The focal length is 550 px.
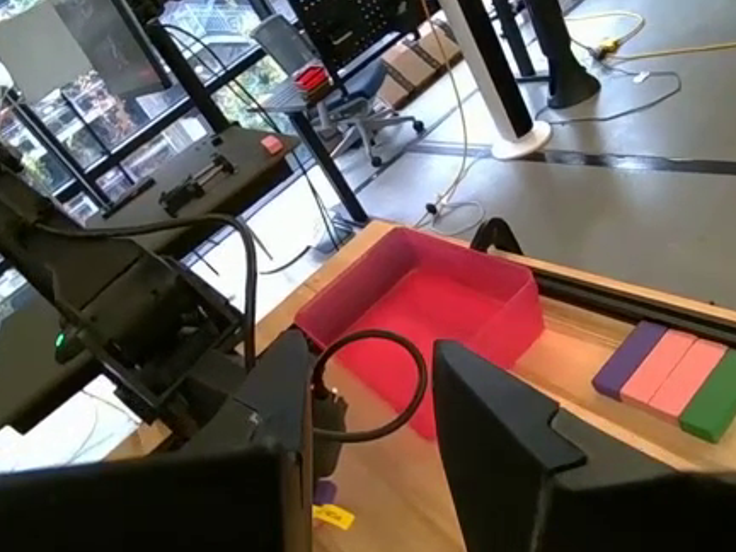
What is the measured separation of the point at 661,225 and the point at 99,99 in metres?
2.961

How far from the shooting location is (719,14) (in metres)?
2.817

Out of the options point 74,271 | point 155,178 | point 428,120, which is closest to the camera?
point 74,271

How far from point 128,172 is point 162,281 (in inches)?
129.25

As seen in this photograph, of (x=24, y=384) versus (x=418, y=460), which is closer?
(x=418, y=460)

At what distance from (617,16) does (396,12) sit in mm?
1772

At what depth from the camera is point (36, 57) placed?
2.671 meters

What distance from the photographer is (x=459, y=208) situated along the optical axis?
2640 millimetres

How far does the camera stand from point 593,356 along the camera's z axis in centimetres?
50.1

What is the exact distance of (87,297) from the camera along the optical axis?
1.112ft

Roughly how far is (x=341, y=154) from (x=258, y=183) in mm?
2823

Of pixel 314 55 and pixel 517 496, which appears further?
pixel 314 55

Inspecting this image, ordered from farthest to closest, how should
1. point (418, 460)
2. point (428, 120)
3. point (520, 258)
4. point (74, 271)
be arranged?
point (428, 120), point (520, 258), point (418, 460), point (74, 271)

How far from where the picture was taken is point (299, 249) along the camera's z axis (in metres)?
2.972

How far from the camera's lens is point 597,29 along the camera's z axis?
3.397 m

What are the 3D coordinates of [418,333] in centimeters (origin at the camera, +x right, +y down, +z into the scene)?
(5.8, 6.6, 65.0)

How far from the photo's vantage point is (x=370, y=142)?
3.628 metres

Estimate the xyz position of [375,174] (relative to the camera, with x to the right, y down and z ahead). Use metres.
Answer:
(0.044, -0.633, 3.449)

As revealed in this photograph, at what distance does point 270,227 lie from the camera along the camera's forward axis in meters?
3.386

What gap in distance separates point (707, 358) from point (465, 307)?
0.856 feet

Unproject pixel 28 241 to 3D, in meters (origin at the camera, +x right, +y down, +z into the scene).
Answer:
(-0.234, -0.024, 0.370)

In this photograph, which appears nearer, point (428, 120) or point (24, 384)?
point (24, 384)

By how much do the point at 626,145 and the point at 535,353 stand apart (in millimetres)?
2127
